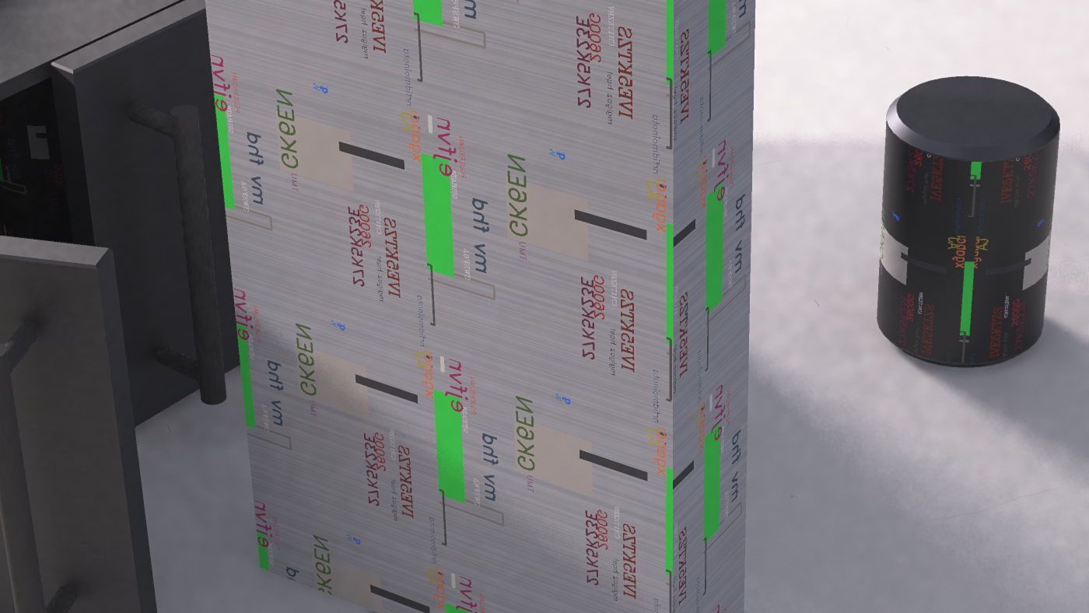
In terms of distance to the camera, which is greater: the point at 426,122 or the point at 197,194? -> The more distant is the point at 197,194.
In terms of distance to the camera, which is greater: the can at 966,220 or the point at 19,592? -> The more distant is the can at 966,220.
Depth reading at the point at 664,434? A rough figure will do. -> The depth is 929 mm.
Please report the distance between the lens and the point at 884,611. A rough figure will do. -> 1051 mm, roughly.
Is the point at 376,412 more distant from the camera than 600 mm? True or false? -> True
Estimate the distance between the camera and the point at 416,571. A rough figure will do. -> It's about 1032 mm away.
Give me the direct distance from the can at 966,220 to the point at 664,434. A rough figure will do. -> The distance is about 275 mm.
